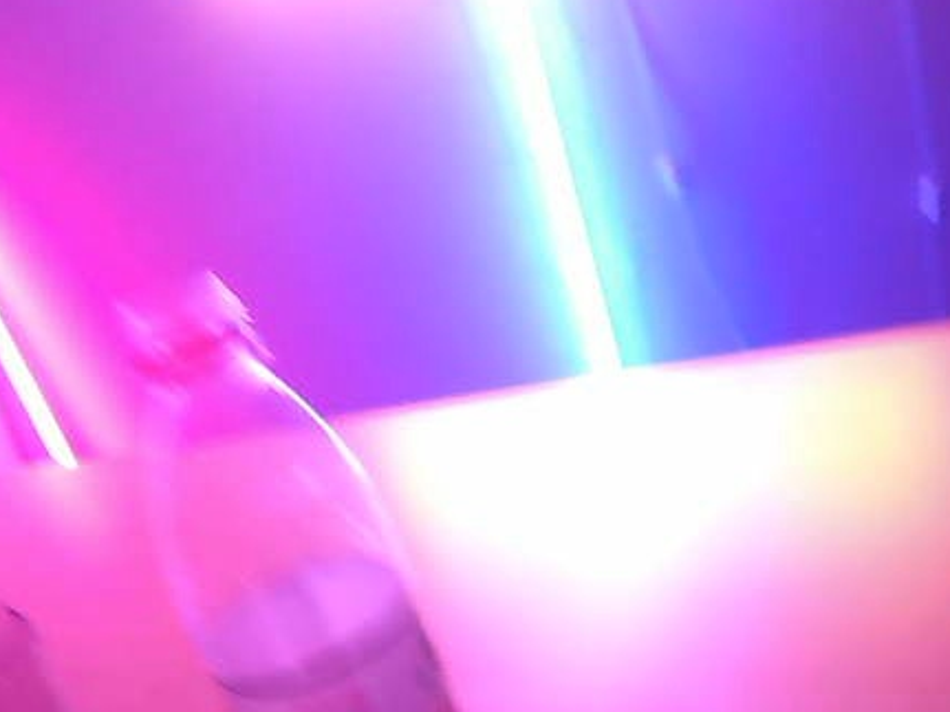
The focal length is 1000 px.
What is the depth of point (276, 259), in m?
2.142
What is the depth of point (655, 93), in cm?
176.4
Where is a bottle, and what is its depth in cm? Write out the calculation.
Pixel: (272, 534)
Endpoints: (211, 671), (408, 601)
Size in the image = √((408 − 211)² + (671 − 601)²) = 209 px
Real size ≈ 5.9 cm
Distance = focal length × real size ÷ size in the image = 1000 × 5.9 ÷ 209 = 28.2 cm
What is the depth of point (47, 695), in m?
0.425
